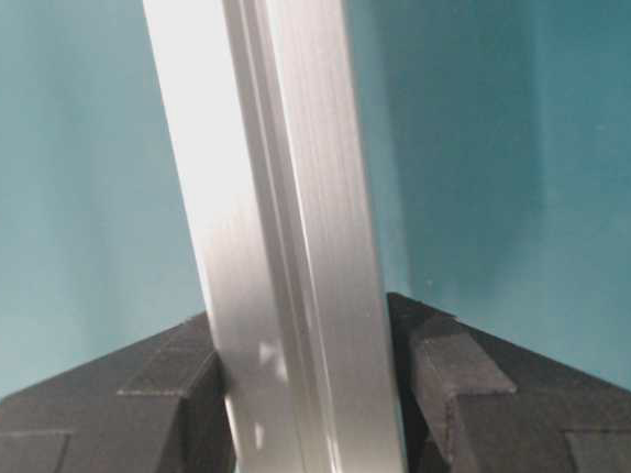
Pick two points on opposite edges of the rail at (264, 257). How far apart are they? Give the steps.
Real size ≈ 2.8 cm
Opposite edges: (198, 267), (374, 241)
Size in the image = √((374 - 198)² + (267 - 241)²) = 178 px
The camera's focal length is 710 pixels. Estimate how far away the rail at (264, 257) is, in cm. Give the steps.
Distance = focal length · real size / size in the image = 710 · 2.8 / 178 = 11.2 cm
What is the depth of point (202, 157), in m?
0.109
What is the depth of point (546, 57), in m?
0.258
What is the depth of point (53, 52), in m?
0.274
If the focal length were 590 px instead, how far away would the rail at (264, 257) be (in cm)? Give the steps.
Distance = focal length · real size / size in the image = 590 · 2.8 / 178 = 9.3 cm
